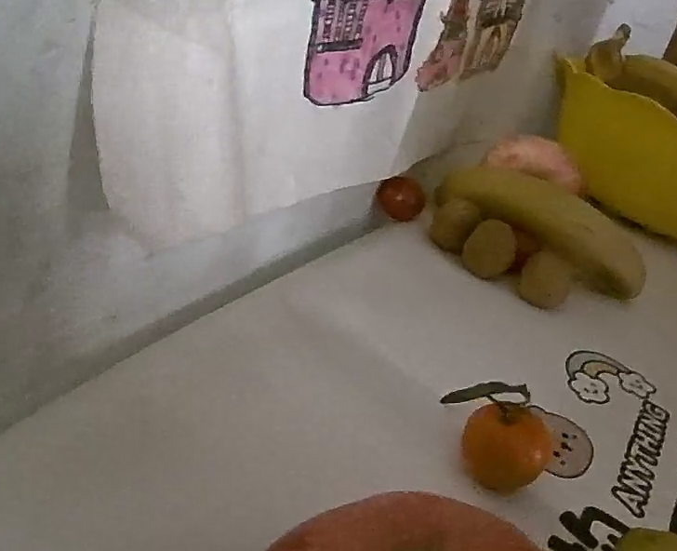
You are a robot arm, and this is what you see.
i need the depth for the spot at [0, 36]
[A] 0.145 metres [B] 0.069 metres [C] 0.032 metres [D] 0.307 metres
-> A
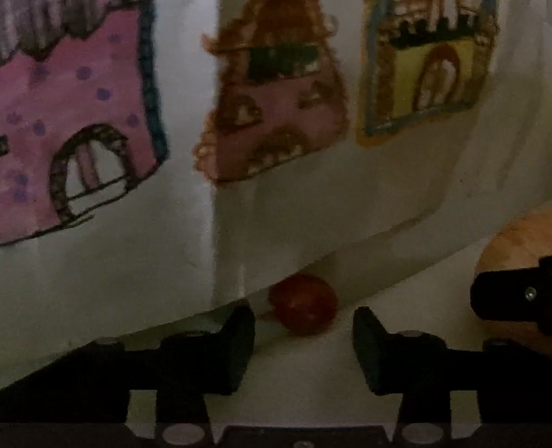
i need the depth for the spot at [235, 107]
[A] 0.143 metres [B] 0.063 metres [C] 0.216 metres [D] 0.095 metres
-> D
